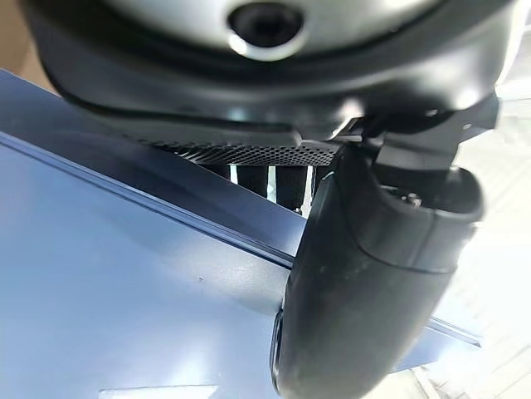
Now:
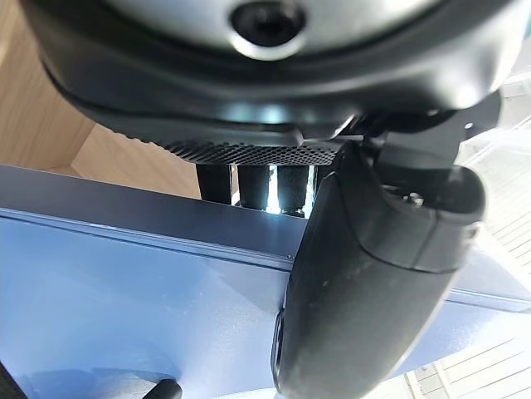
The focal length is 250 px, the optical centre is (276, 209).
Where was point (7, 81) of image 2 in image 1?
out of view
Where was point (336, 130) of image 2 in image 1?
on the gripper
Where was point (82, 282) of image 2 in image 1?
out of view
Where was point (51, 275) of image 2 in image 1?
out of view
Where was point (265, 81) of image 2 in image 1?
on the gripper
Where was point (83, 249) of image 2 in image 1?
out of view
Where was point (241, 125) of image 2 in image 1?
on the gripper
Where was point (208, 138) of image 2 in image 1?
on the gripper
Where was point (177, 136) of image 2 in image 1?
on the gripper
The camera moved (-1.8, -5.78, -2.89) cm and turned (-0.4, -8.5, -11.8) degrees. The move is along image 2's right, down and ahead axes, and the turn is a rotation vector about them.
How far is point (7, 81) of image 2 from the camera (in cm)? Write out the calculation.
Same point in image 1: out of view, so can't triangulate
Depth: about 39.1 cm
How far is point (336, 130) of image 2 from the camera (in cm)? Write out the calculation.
Same point in image 1: it moves with the camera, so can't triangulate
Depth: about 6.4 cm
